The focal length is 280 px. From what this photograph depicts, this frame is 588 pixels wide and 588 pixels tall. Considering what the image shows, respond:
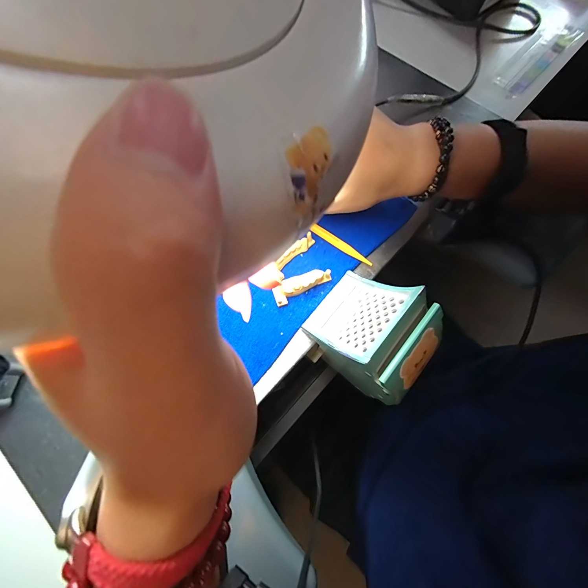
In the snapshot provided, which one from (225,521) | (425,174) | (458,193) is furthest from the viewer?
(458,193)

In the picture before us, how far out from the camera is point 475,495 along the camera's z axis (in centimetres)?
27.6

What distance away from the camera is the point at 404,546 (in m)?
0.266

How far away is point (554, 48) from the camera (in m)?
0.392

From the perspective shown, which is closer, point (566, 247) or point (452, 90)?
point (566, 247)

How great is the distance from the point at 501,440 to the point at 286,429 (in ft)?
0.764

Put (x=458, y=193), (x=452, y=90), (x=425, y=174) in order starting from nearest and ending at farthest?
(x=425, y=174) < (x=458, y=193) < (x=452, y=90)

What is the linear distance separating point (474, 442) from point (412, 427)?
85 mm

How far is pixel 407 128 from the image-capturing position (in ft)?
0.756

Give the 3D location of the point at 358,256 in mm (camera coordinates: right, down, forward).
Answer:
(65, -38, 286)

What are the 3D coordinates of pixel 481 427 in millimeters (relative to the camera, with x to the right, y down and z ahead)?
(216, 154, 326)

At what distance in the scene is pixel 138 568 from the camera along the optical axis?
86mm

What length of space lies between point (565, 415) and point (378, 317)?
20.6cm

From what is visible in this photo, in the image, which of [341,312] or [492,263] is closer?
[341,312]

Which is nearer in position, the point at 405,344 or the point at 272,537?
the point at 405,344

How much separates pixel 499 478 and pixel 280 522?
20.9cm

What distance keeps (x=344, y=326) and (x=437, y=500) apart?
21.5 cm

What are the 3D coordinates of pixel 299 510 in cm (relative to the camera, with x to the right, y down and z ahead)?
(1.0, 39.2, 51.1)

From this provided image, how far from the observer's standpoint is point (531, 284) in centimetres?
33.5

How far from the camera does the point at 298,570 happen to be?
24.2cm

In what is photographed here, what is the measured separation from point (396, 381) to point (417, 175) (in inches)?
6.56

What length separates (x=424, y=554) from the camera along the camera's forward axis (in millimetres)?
254

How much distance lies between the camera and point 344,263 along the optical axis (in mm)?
289
